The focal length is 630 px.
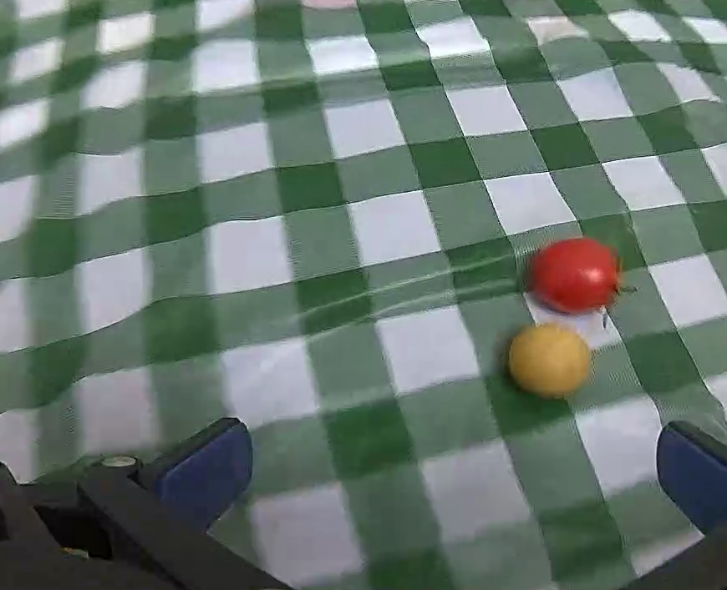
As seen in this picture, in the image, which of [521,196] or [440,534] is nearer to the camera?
[440,534]

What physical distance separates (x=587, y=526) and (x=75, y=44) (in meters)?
0.363

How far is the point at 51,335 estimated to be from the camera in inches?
9.33

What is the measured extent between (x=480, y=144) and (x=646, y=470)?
164mm

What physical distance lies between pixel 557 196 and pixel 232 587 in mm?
239

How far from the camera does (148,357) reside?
9.07 inches

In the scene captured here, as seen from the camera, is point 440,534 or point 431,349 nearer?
point 440,534

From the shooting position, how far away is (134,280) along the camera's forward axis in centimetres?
24.7

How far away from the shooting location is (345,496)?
8.12 inches

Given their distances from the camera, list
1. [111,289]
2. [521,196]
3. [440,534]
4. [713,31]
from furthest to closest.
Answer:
[713,31] > [521,196] > [111,289] > [440,534]

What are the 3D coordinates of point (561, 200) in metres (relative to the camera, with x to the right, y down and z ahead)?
(0.088, -0.043, 0.267)

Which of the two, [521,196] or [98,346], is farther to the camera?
[521,196]

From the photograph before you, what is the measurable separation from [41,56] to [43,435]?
23.2 centimetres

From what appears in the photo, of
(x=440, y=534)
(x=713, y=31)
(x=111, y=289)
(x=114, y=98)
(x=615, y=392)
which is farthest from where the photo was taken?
(x=713, y=31)

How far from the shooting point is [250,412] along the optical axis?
0.725 feet

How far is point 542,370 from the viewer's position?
0.699 feet

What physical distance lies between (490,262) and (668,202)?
98mm

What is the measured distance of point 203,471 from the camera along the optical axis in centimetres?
12.0

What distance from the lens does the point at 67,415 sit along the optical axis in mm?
219

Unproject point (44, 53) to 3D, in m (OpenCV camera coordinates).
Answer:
(-0.198, -0.141, 0.321)

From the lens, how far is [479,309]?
24.1cm

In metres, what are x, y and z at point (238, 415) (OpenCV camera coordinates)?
(-0.046, 0.043, 0.221)
